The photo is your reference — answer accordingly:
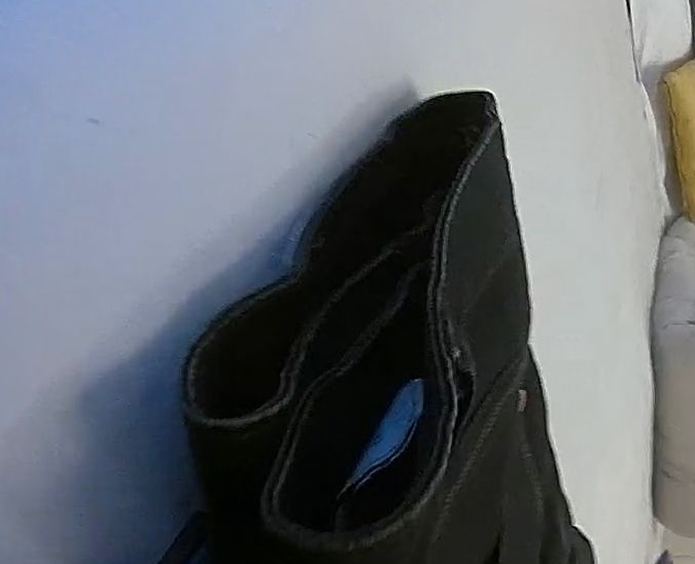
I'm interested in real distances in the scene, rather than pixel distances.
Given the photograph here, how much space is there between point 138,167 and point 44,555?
0.072 meters

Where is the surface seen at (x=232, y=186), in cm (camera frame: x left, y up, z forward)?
(2.7, 2.2, 14.3)

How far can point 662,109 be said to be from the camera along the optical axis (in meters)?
1.382

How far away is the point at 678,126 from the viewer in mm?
1369

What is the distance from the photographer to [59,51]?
101 mm

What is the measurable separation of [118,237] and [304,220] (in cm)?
6.1

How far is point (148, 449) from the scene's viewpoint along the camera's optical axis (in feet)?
0.390

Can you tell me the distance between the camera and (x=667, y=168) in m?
1.457

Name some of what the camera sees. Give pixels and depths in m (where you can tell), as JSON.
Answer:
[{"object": "white bed", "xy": [31, 201], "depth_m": 0.098}, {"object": "folded black pants", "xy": [412, 509]}]

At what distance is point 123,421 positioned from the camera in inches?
4.49

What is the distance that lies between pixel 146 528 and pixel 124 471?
0.52 inches

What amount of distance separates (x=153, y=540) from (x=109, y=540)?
0.012m

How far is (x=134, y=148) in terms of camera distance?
4.64 inches

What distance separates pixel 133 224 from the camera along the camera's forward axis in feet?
0.386

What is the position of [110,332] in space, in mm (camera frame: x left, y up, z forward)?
(44, -8, 113)
